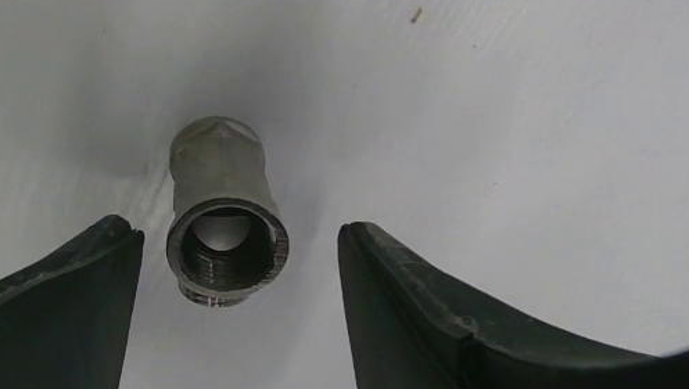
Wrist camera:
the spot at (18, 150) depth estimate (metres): 0.143
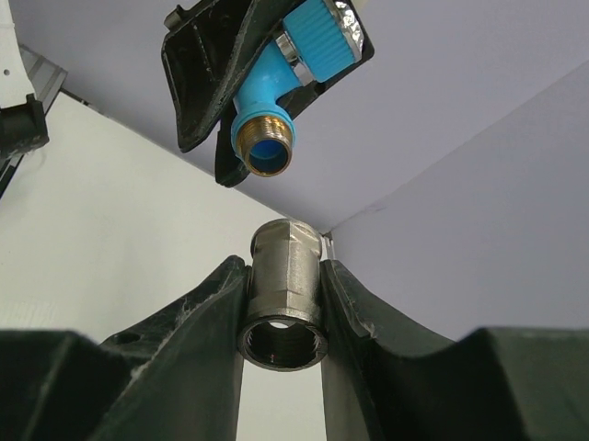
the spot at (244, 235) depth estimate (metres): 0.849
